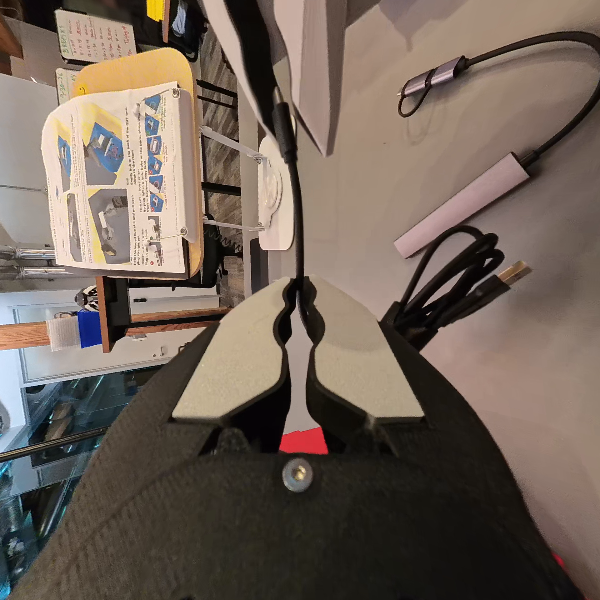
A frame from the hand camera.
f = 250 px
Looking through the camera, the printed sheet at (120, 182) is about 41.9 cm away.
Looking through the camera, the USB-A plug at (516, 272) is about 13.3 cm away.
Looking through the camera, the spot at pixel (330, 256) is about 36.3 cm away.
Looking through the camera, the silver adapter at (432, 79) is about 20.6 cm away.
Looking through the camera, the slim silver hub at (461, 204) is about 19.5 cm away.
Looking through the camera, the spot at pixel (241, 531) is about 4.2 cm away.
